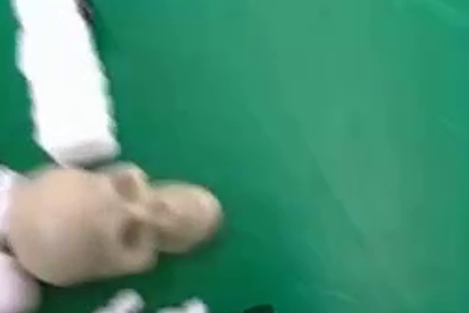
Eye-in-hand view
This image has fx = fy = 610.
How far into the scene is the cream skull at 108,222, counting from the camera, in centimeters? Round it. About 10 cm.
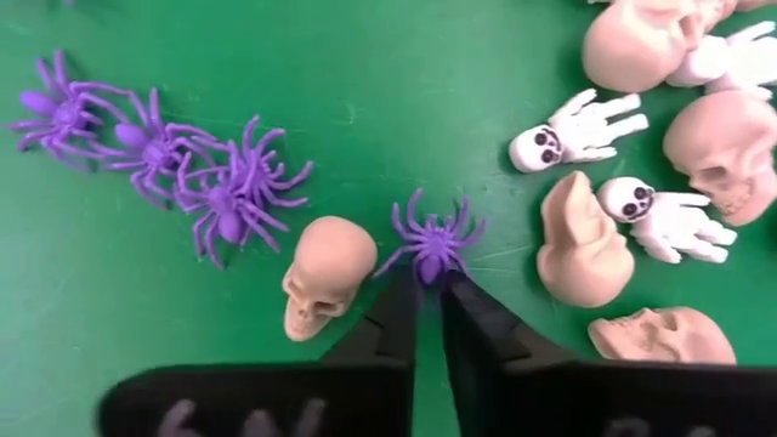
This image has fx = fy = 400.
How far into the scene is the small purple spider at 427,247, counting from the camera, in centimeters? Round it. About 11 cm.
